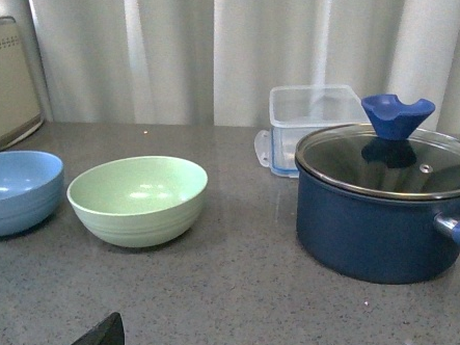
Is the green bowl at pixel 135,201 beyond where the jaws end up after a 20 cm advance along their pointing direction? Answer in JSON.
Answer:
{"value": true}
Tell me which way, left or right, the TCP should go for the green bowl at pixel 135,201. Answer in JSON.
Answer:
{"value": "left"}
